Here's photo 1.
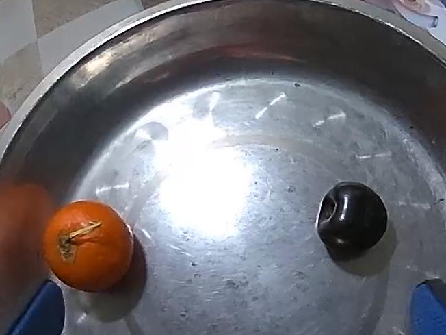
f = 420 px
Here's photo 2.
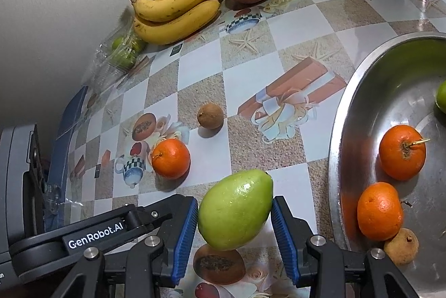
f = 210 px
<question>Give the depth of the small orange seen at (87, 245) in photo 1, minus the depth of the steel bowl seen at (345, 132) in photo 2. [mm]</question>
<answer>29</answer>
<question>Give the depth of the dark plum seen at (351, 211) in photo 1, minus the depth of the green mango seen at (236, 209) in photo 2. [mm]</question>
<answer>43</answer>
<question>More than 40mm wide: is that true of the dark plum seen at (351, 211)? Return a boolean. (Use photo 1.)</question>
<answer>False</answer>
